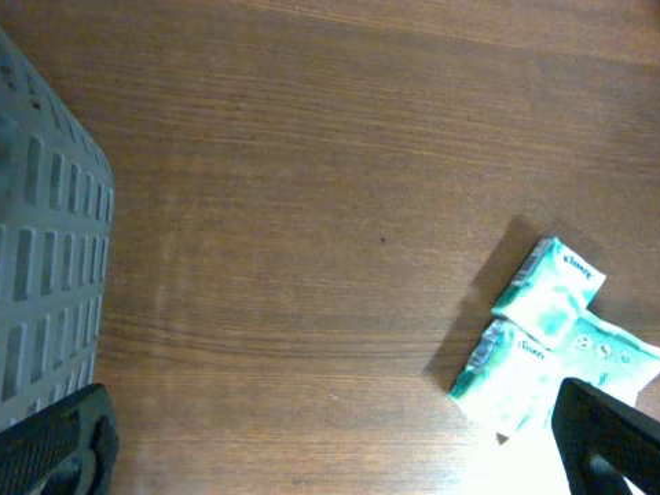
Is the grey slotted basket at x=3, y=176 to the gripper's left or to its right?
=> left
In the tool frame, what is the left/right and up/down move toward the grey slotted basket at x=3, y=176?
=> 11.1 cm left, 2.9 cm up
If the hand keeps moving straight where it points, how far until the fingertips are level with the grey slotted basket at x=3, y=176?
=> 7.2 cm
